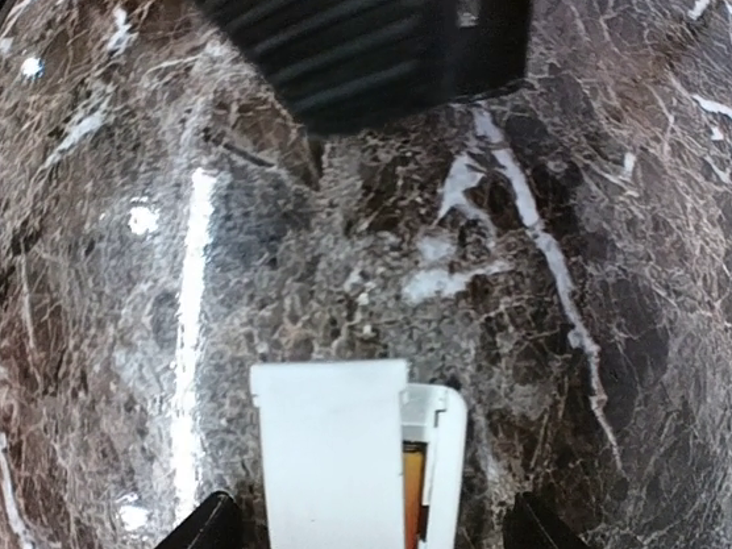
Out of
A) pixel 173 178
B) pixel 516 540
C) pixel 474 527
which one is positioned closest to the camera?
pixel 516 540

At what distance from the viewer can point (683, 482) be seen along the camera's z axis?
0.306 ft

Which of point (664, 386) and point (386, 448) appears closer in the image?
point (386, 448)

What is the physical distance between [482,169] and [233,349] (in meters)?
0.08

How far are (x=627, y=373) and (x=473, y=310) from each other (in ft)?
0.15

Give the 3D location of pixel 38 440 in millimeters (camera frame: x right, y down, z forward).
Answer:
(-93, 46, 99)

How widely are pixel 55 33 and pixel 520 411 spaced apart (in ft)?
0.72

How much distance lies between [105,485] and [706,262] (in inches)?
7.18

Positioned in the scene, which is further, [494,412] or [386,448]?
[494,412]

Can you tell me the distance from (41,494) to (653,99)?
23.0cm

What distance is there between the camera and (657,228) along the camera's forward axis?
0.11 metres

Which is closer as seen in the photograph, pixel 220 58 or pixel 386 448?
pixel 386 448

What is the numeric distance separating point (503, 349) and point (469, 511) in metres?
0.04

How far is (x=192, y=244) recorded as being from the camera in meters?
0.11

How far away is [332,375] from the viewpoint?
7.3 centimetres

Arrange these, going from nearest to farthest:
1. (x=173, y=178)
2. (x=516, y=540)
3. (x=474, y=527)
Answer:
(x=516, y=540) → (x=474, y=527) → (x=173, y=178)

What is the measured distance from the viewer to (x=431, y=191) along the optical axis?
0.382 ft

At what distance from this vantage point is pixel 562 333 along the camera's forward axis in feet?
0.35

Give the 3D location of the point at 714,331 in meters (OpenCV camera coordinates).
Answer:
(0.102, 0.016, 0.104)

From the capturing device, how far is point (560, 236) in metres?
0.11

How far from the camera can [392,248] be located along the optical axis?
0.369ft

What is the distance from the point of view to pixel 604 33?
0.13 m

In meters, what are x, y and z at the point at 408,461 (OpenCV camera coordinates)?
(0.008, 0.035, 0.080)
